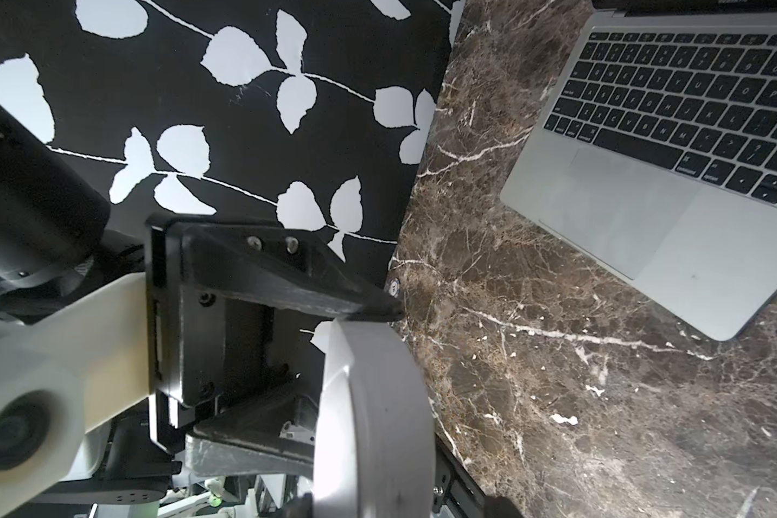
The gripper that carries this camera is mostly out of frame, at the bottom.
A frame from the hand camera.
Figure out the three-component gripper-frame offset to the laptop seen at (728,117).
Right: 26.6 centimeters, up: 8.1 centimeters and forward: 26.1 centimeters
